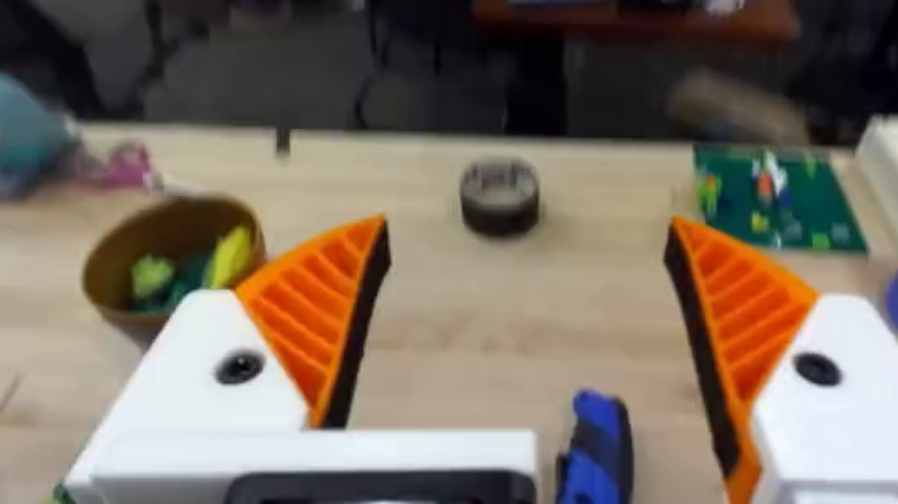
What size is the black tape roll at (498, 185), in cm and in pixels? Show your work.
Physical size ~ 8.0 cm
Edges: (461, 197), (538, 197)
Apparent size = 538 - 461 = 77 px
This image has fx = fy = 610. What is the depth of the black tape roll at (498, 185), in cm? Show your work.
Distance from the camera = focal length * physical size / apparent size = 610 * 8.0 / 77 = 63.4 cm
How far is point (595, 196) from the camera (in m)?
0.70
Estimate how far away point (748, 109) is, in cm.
219.9
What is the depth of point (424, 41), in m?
2.04
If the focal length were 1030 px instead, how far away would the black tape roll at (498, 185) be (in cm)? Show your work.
Distance from the camera = focal length * physical size / apparent size = 1030 * 8.0 / 77 = 107.0 cm
